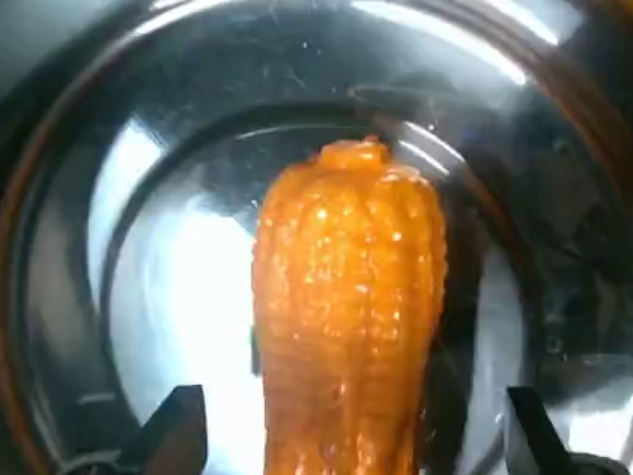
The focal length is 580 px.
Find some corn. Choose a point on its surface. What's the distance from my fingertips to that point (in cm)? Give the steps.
Where the fingertips would meet: at (359, 398), depth ~ 15.6 cm
Corn: at (348, 299), depth ~ 12.1 cm
Forward = object depth - fingertip depth = 12.1 - 15.6 = -3.5 cm
Right of the fingertips ~ 0.0 cm
Down from the fingertips ~ -3.3 cm
Total distance = sqrt(forward**2 + right**2 + down**2) = sqrt((-3.5)**2 + 0.0**2 + (-3.3)**2) = 4.8 cm
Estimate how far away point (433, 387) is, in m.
0.171
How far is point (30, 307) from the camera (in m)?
0.180
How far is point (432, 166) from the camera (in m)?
0.169
